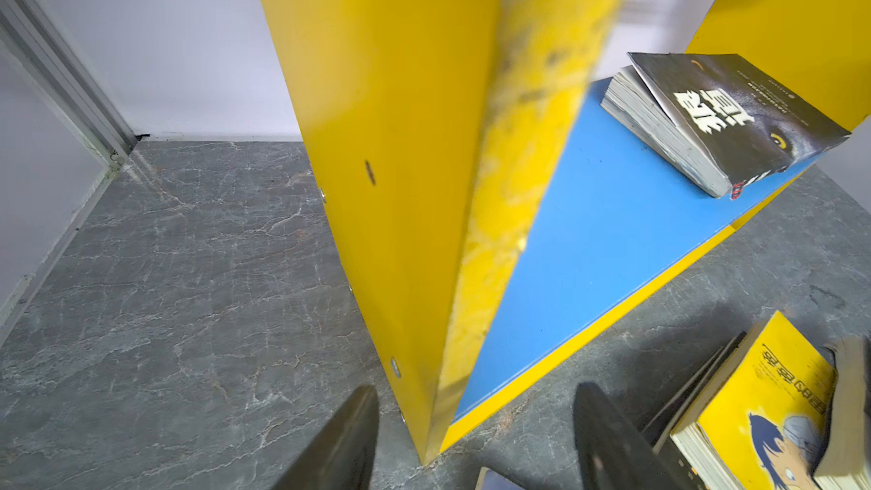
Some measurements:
To hold on to the yellow cartoon book at column 747, row 435 for as long as possible while panning, which way should the camera go, right or left?
Right
Would the left arm have the shorter reach to the yellow cartoon book at column 747, row 435, if arms stood at the photo's left and right edges?
No
